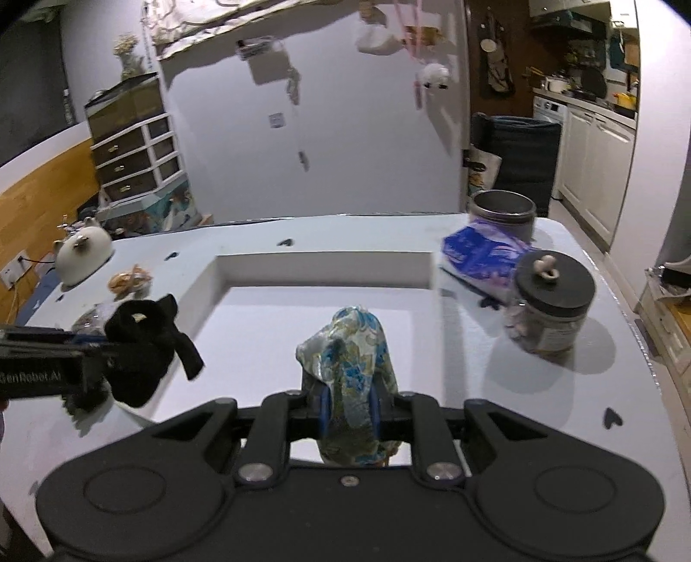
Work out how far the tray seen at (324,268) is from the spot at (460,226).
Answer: Straight line: 26.3 cm.
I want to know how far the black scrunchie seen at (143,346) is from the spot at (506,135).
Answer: It comes to 124.3 cm.
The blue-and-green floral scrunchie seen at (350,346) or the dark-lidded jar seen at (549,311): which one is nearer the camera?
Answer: That would be the blue-and-green floral scrunchie.
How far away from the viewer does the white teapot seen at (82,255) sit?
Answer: It's 56.1 cm away.
